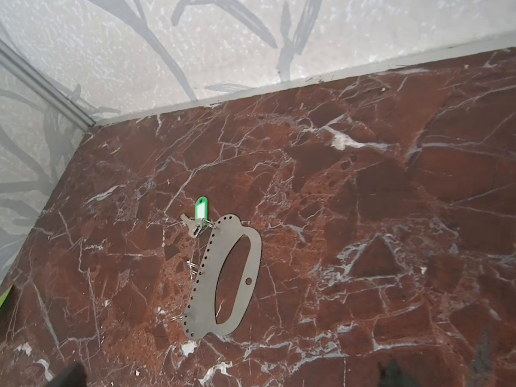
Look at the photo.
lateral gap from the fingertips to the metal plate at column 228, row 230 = right by 4 mm
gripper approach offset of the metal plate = 269 mm
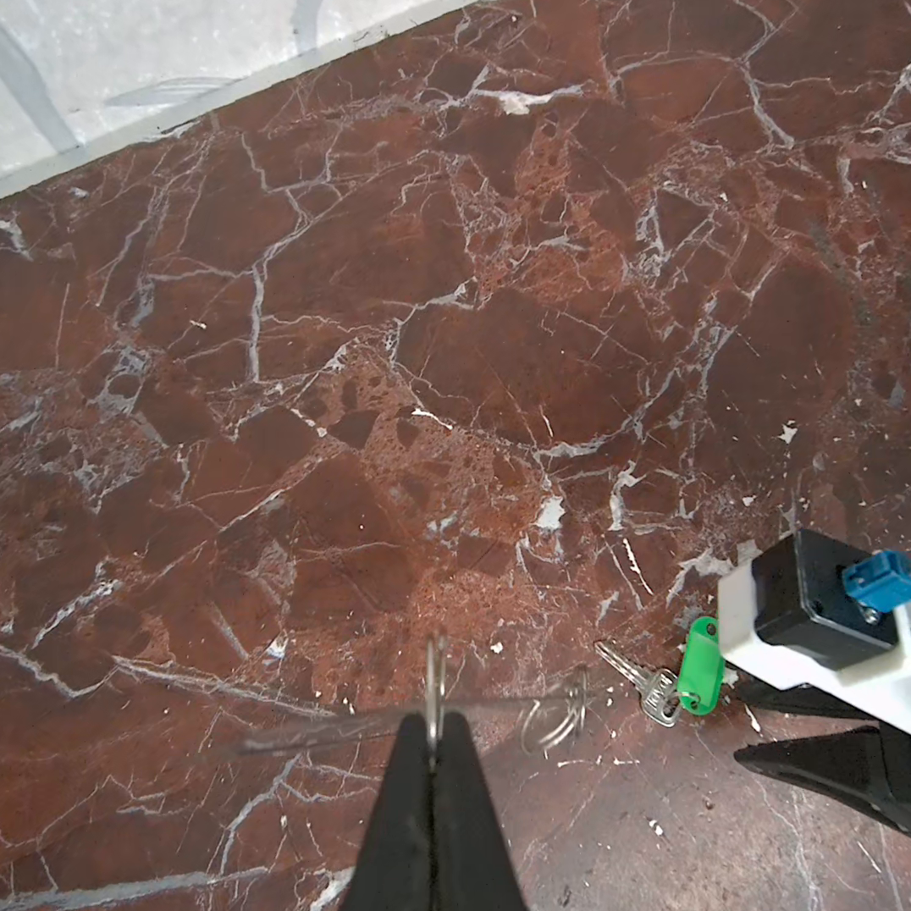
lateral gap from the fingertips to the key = right by 124 mm
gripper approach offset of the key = 158 mm
